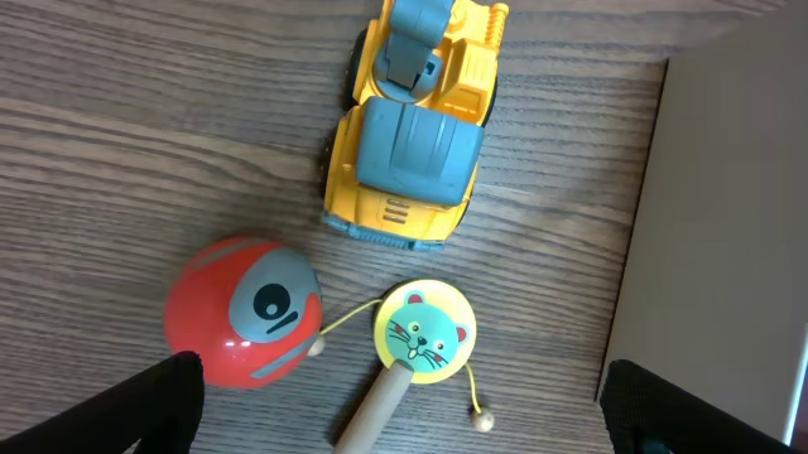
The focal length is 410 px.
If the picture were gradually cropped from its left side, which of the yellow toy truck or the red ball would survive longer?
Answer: the yellow toy truck
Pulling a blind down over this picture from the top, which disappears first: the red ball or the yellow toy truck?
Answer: the yellow toy truck
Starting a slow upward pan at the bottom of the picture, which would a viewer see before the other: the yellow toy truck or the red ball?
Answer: the red ball
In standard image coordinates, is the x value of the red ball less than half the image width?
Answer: yes
